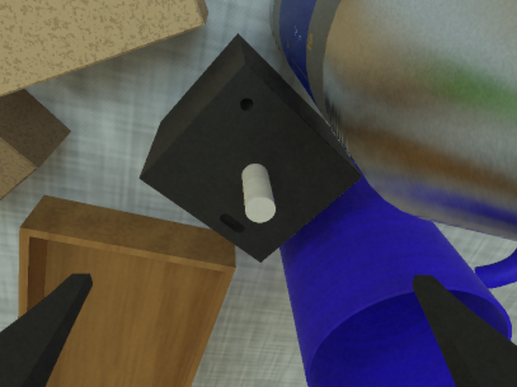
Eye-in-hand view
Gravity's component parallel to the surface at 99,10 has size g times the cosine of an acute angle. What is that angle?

90 deg

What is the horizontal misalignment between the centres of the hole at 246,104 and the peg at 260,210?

29 mm

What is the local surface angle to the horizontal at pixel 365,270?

90 deg

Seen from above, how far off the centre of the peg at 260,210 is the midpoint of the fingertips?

10 mm

